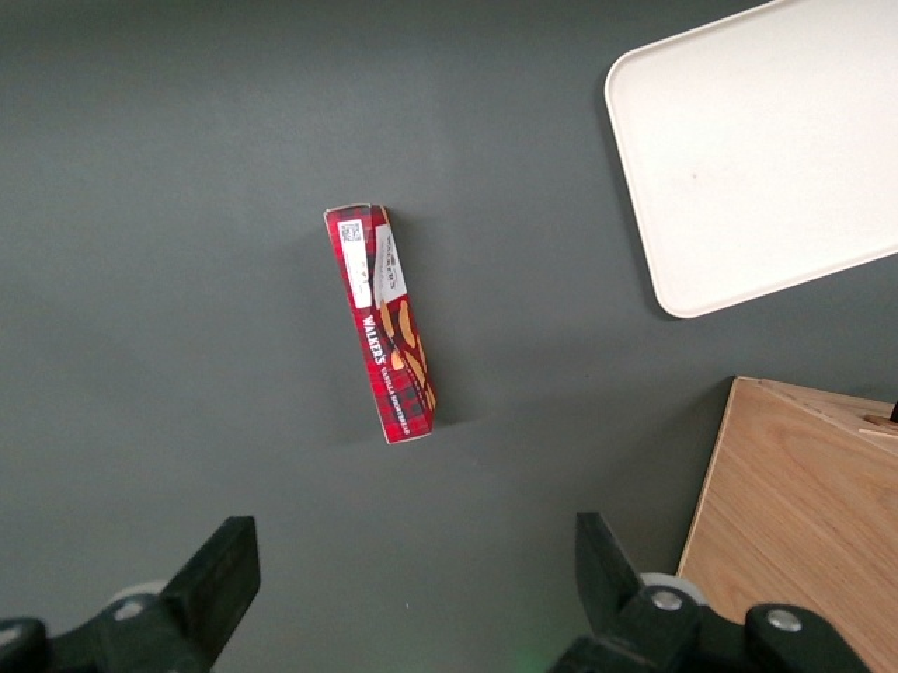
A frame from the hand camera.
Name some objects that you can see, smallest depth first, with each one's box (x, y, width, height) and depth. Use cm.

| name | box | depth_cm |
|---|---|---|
| red cookie box | [324, 205, 112, 238] | 45.2 |
| wooden box | [679, 377, 219, 296] | 45.3 |
| white plastic tray | [605, 0, 293, 317] | 53.1 |

